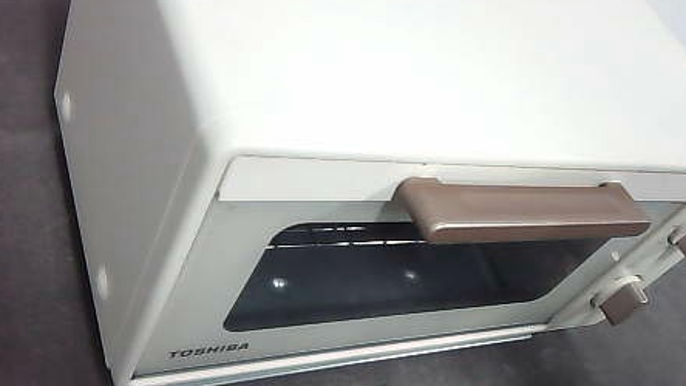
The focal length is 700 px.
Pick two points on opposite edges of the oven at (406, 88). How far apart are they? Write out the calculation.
Real size ≈ 39.2 cm
Endpoints: (62, 140), (681, 48)
Apparent size = √((681 − 62)² + (140 − 48)²) = 626 px
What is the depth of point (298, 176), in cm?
25.3
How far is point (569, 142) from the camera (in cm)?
32.0
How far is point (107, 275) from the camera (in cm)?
34.5
